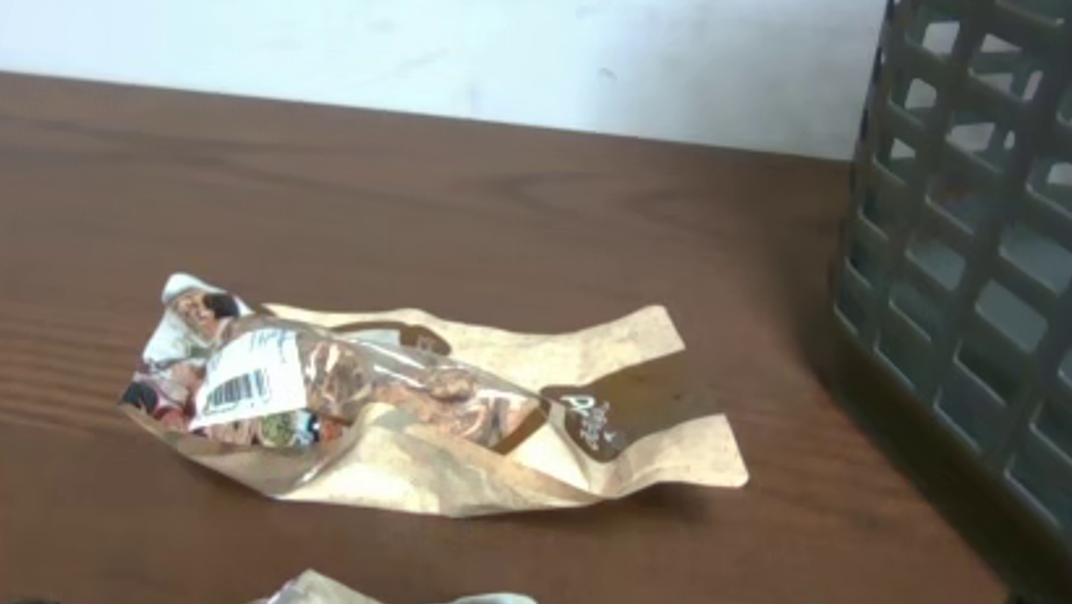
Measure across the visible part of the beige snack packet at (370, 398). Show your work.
Physical span ≈ 20.3 cm
Endpoints: (133, 382), (725, 422)
Apparent span = √((725 - 133)² + (422 - 382)²) = 593 px
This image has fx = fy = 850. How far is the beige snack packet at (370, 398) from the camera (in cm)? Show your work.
Distance = focal length × physical span / apparent span = 850 × 20.3 / 593 = 29.1 cm
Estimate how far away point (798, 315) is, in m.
0.437
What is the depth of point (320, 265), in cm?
44.1
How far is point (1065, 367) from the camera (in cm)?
27.4
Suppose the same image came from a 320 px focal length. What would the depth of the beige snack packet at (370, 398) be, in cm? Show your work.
Distance = focal length × physical span / apparent span = 320 × 20.3 / 593 = 11.0 cm
